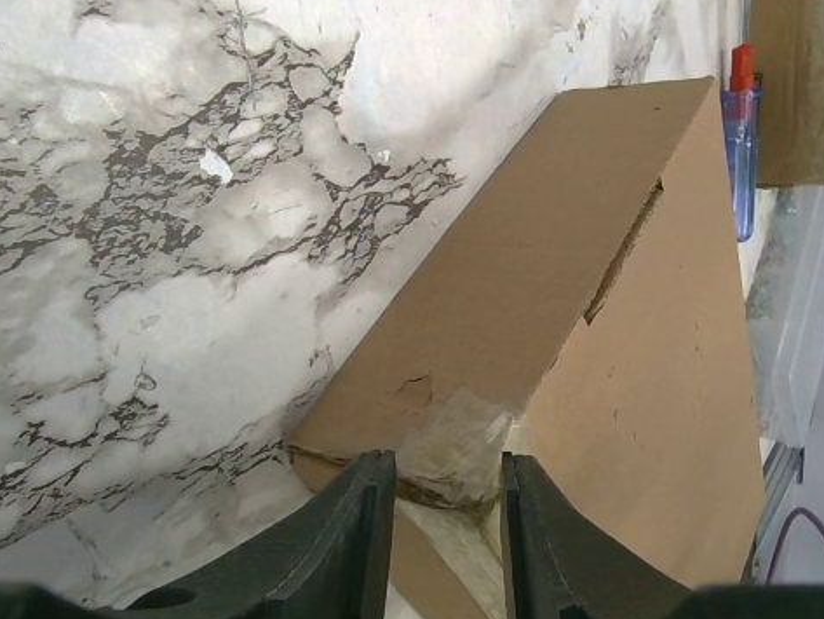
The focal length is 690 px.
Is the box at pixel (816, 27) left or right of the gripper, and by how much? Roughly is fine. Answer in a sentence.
Laterally, the box at pixel (816, 27) lies away from the gripper tips by 219 mm to the right.

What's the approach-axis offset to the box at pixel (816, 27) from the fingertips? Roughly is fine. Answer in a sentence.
The forward distance from the fingertips along the gripper's pointing direction to the box at pixel (816, 27) is 358 mm.

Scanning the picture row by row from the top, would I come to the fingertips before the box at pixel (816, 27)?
No.

